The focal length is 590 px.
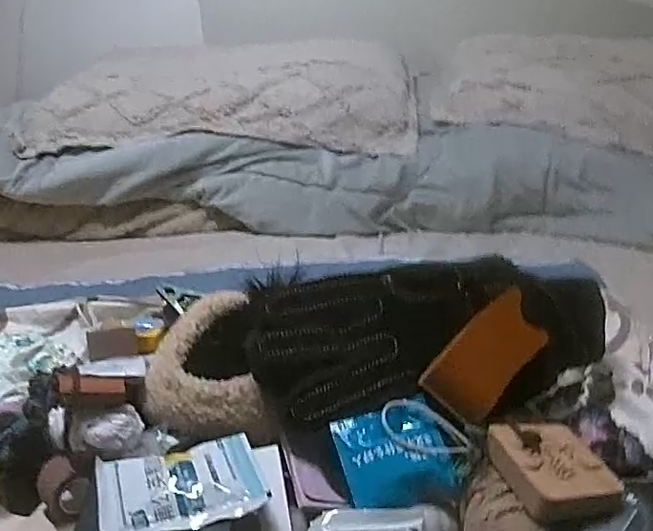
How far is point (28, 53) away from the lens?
4.124 feet

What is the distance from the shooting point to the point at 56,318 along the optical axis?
0.61 metres

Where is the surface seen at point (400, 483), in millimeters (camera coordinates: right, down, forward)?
(43, 119, 311)

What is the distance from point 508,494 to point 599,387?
0.16m

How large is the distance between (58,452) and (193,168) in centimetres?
59.2

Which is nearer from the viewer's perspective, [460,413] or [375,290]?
[460,413]

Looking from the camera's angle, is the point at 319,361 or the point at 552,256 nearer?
the point at 319,361

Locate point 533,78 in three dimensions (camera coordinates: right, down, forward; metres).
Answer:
(0.342, -0.322, 0.907)

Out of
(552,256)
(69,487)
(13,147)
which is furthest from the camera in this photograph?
(13,147)

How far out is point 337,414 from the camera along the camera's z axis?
1.145 ft

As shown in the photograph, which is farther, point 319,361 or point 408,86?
point 408,86

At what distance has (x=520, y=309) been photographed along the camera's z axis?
15.39 inches

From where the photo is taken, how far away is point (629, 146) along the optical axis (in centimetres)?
85.4

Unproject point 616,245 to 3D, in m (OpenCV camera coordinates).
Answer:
(0.426, -0.051, 0.801)

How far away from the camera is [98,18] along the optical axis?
1.23 meters

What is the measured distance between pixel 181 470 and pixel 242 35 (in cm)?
113.2

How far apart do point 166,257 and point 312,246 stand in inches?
8.23

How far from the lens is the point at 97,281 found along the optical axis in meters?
0.77

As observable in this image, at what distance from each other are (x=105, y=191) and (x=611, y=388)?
2.519ft

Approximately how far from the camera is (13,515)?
35.4 centimetres

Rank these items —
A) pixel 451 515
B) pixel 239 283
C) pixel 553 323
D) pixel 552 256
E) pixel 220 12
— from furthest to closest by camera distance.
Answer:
pixel 220 12
pixel 552 256
pixel 239 283
pixel 553 323
pixel 451 515

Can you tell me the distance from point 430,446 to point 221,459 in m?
0.12

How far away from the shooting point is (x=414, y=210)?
2.802 ft
